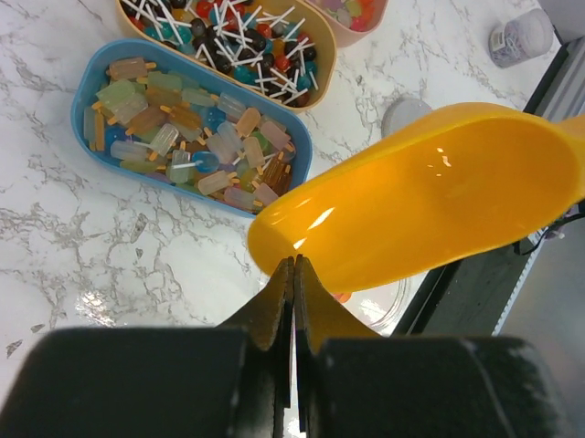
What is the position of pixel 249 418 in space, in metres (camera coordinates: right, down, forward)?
(-0.006, 0.024, 0.042)

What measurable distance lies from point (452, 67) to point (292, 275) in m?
0.465

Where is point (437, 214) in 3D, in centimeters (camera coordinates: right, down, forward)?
(6.0, -0.2, 15.5)

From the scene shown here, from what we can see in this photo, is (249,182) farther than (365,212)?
Yes

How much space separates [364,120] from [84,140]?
0.281 metres

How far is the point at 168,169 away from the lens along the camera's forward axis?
302 mm

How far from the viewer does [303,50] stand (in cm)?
35.6

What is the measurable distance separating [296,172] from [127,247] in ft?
0.540

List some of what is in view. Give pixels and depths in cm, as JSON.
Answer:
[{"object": "tan tray", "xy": [322, 53], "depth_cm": 35.7}, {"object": "blue tray", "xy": [88, 99], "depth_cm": 27.1}]

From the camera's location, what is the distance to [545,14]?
0.465m

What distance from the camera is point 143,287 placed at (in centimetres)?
31.0

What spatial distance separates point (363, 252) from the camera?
15.9cm

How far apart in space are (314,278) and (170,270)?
0.239 metres

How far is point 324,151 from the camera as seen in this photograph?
1.271 feet

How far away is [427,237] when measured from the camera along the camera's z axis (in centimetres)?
15.5

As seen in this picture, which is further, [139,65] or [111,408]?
[139,65]

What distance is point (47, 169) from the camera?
0.912 feet

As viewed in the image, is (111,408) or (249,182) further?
(249,182)
